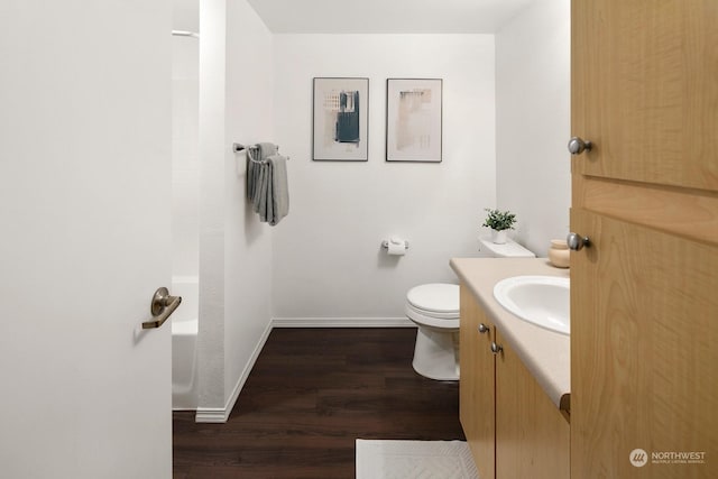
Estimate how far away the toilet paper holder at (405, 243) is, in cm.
346.5
